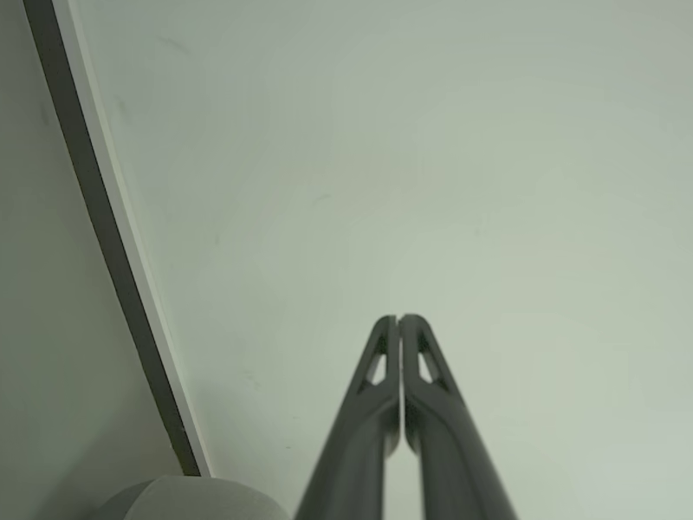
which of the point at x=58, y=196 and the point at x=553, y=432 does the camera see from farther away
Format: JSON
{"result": "point at x=553, y=432"}
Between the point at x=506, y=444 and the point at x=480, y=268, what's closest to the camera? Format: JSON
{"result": "point at x=480, y=268"}
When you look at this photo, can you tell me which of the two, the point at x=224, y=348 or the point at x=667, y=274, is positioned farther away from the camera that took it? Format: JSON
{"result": "point at x=224, y=348"}
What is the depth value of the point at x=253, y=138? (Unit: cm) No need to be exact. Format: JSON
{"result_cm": 63}
